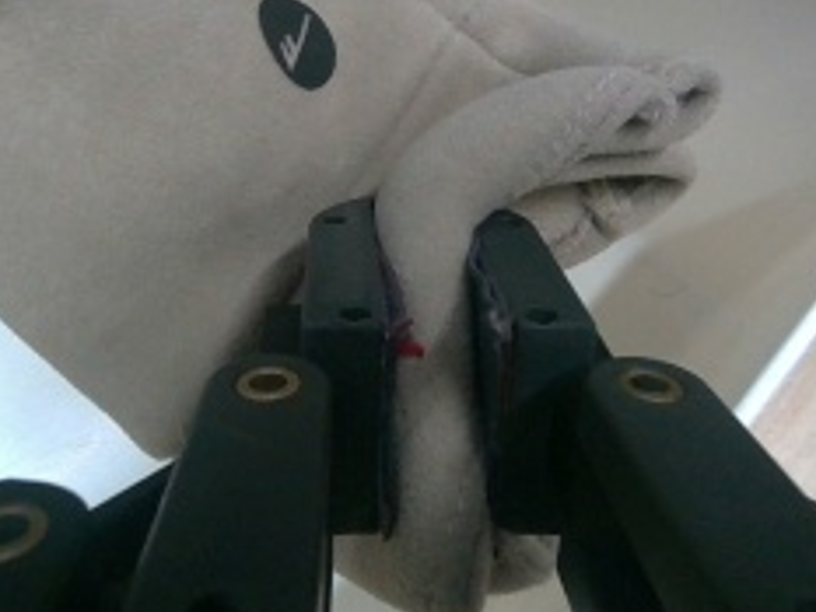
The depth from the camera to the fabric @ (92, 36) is 10.4 centimetres.
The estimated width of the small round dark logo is 1.7 centimetres.
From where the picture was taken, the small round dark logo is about 13.3 centimetres away.
